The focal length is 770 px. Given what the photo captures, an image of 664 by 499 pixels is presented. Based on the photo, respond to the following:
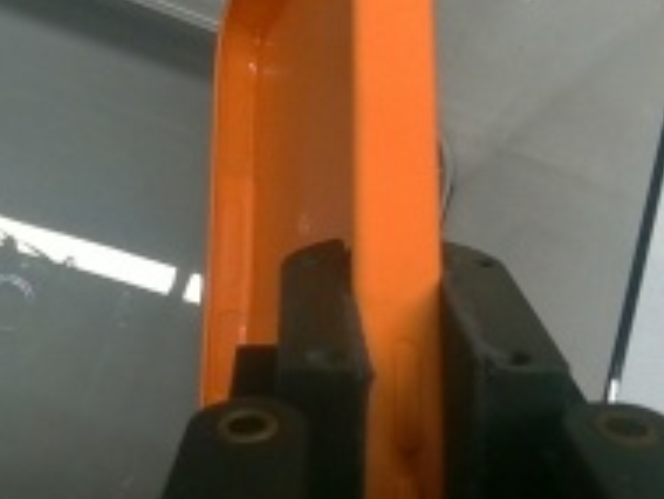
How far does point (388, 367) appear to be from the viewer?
0.09m

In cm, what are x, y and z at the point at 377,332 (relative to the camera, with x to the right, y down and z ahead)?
(0.5, 1.0, 9.0)

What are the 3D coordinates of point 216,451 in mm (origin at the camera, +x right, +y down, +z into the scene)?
(-10, 18, 66)

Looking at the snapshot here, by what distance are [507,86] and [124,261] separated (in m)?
0.11

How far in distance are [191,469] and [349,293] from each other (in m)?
0.03

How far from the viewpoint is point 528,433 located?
2.94 inches

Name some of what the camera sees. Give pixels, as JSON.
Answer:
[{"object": "orange phone case", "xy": [346, 114]}]

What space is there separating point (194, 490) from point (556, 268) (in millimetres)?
155

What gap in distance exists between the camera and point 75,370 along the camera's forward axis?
0.17 meters

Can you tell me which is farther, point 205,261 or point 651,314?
point 651,314

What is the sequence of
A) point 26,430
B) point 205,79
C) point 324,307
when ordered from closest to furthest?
point 324,307, point 26,430, point 205,79

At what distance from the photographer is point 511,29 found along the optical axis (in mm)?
215

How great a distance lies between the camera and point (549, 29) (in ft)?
0.71

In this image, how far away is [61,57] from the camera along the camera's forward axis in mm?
189

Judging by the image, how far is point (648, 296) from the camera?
20.4 centimetres

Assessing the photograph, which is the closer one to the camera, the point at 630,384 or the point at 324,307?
the point at 324,307

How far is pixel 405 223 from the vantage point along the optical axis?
93mm
